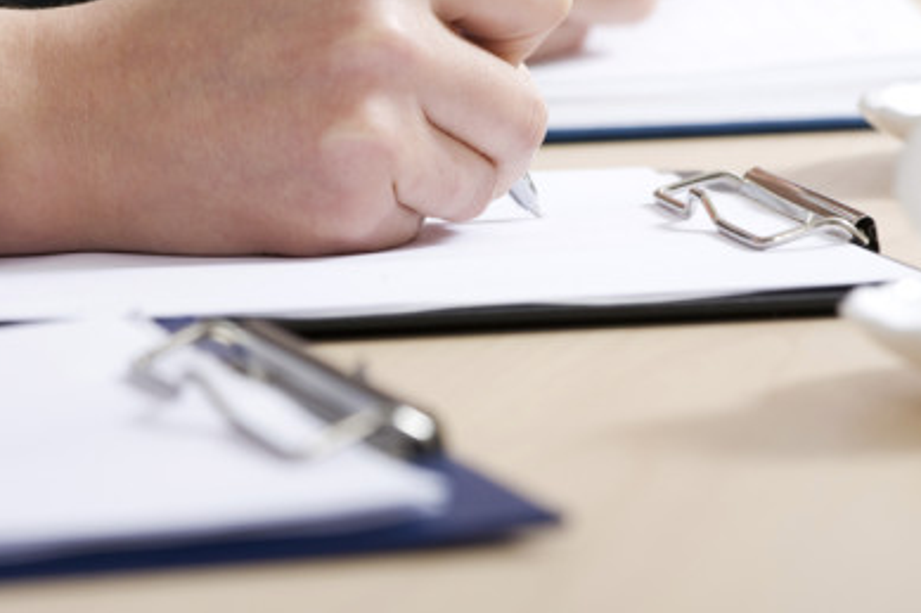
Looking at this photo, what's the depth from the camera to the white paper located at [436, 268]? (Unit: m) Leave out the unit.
0.669

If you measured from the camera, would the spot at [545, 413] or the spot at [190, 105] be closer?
spot at [545, 413]

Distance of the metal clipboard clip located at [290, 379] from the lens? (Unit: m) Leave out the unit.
0.565

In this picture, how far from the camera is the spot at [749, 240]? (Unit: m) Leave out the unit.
0.683

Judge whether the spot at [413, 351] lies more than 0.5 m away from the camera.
yes

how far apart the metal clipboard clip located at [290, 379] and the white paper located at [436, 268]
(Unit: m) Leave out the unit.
0.110

